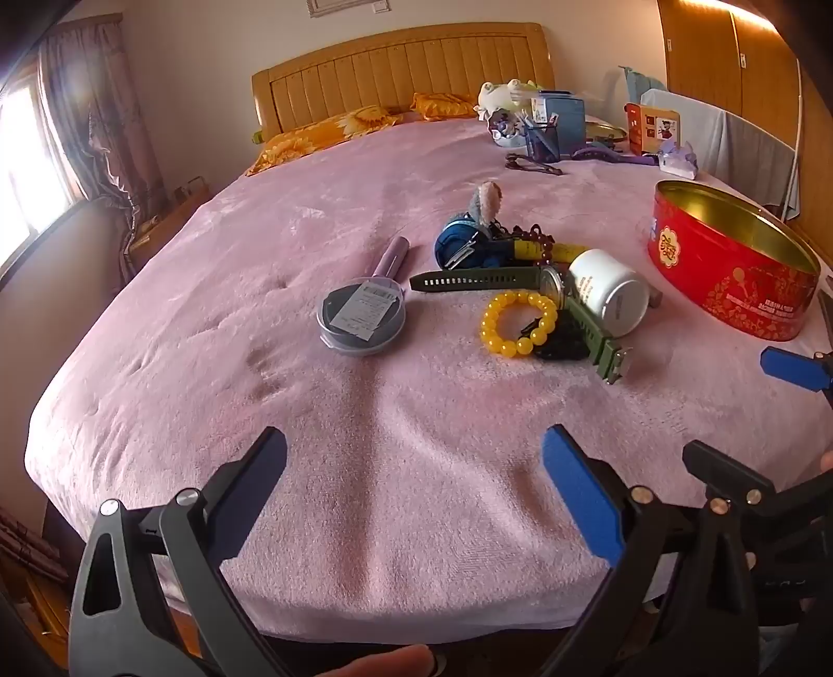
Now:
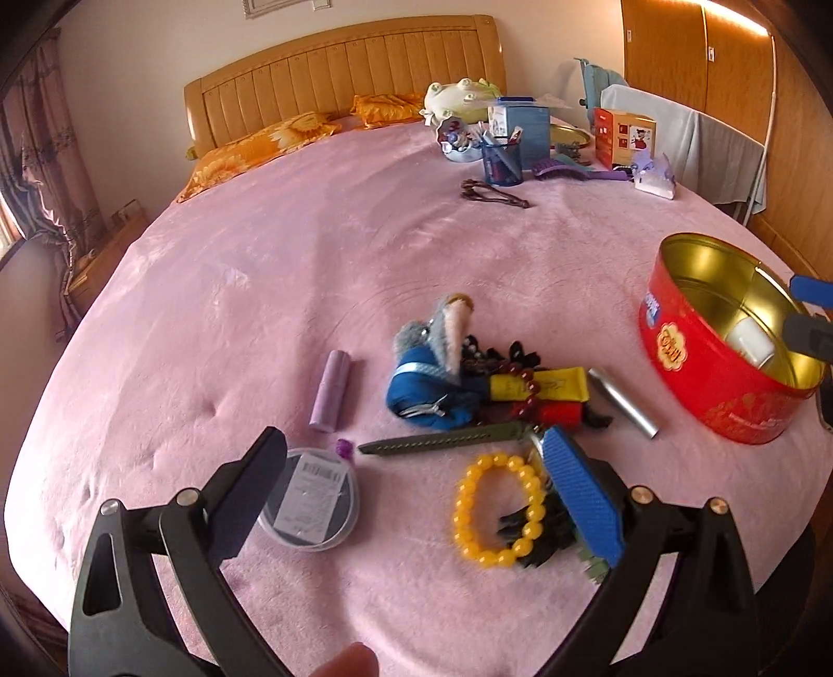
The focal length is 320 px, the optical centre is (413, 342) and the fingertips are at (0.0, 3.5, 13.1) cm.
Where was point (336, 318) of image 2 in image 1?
[399, 226]
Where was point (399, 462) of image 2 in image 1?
[441, 295]
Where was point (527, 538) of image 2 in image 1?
[542, 329]
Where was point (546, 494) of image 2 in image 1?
[558, 309]
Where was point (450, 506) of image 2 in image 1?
[480, 318]
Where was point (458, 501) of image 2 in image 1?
[486, 313]
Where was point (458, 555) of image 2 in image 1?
[484, 350]
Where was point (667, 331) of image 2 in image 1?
[664, 235]
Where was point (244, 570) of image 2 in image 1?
[288, 374]
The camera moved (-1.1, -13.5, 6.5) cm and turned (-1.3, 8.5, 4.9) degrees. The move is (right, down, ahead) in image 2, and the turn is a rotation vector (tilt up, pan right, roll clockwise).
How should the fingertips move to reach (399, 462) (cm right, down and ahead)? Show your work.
In image 1: (441, 295)
Lens distortion: small
Without the rotation = (441, 295) rotated by (1.3, -8.5, -4.9) degrees = (389, 287)
Parallax in y = 287 - 462 = -175 px
Pixels from centre = 287 - 342 = -55 px
Depth = (focal length · move down - pixels from centre · move ahead) / parallax = (320 · (-13.5) - (-55) · 6.5) / (-175) = (-4320 - (-357.5)) / (-175) = -3962.5 / (-175) = 22.6 cm
Right of the camera ≈ -1.0 cm
Down from the camera ≈ 9.0 cm
From the fingertips = (right, down, depth) - fingertips = (-1.0, 9.0, 22.6) - (0.0, 3.5, 13.1) = (-1.0, 5.5, 9.5) cm
Between the fingers? no
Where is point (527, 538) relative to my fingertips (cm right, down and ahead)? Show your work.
In image 1: (542, 329)
Lens distortion: too large to triangulate
Depth ≈ 15.3 cm
Right of the camera ≈ 6.7 cm
Down from the camera ≈ 11.5 cm
From the fingertips = (right, down, depth) - fingertips = (6.7, 11.5, 15.3) - (0.0, 3.5, 13.1) = (6.7, 8.0, 2.2) cm
Between the fingers? no
